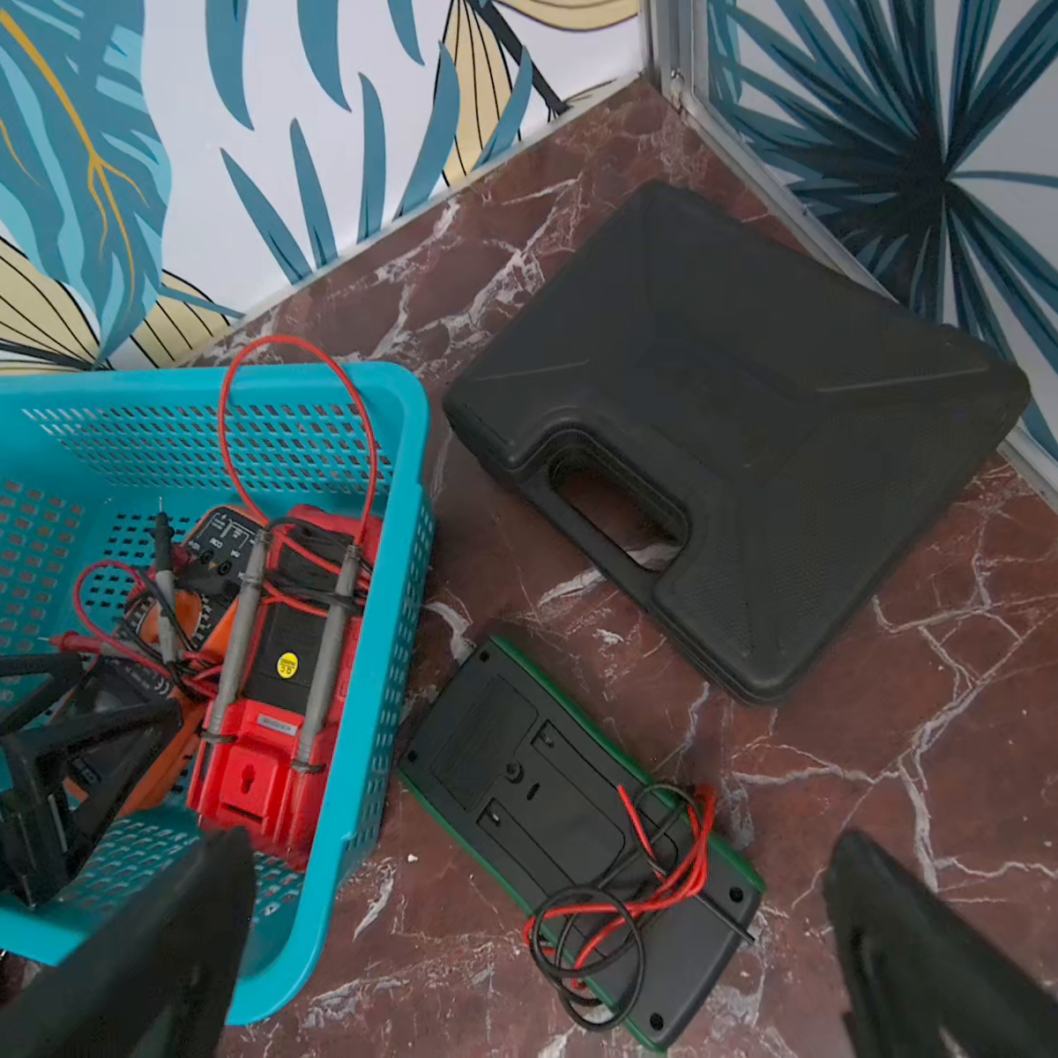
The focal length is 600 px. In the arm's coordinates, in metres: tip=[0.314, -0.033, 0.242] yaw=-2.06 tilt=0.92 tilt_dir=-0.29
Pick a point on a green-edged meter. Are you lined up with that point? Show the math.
Green-edged meter: at (523, 760)
Where the gripper would land if lowered straight down: (640, 833)
Offset right in the picture ~ -0.057 m
Offset up in the picture ~ 0.031 m
Picture right, in the arm's axes = (cos(yaw), sin(yaw)) = (cos(-2.06), sin(-2.06)) = (-0.470, -0.883)
Picture up, in the arm's axes = (-sin(yaw), cos(yaw)) = (0.883, -0.470)
Move = offset right * picture right + offset up * picture up = -0.057 * (-0.470, -0.883) + 0.031 * (0.883, -0.470) = (0.054, 0.036) m
New position = tip + move = (0.314, -0.033) + (0.054, 0.036) = (0.368, 0.003) m
Length of the move = sqrt(0.054**2 + 0.036**2) = 0.065 m
Lined up (within 0.02 m)? 0.065 >= 0.02, so no
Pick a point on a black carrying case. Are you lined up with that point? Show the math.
Black carrying case: at (730, 429)
Where the gripper would land if lowered straight down: (640, 833)
Offset right in the picture ~ 0.058 m
Offset up in the picture ~ 0.166 m
Picture right, in the arm's axes = (cos(yaw), sin(yaw)) = (cos(-2.06), sin(-2.06)) = (-0.470, -0.883)
Picture up, in the arm's axes = (-sin(yaw), cos(yaw)) = (0.883, -0.470)
Move = offset right * picture right + offset up * picture up = 0.058 * (-0.470, -0.883) + 0.166 * (0.883, -0.470) = (0.119, -0.129) m
New position = tip + move = (0.314, -0.033) + (0.119, -0.129) = (0.433, -0.162) m
Length of the move = sqrt(0.119**2 + (-0.129)**2) = 0.176 m
Lined up (within 0.02 m)? 0.176 >= 0.02, so no
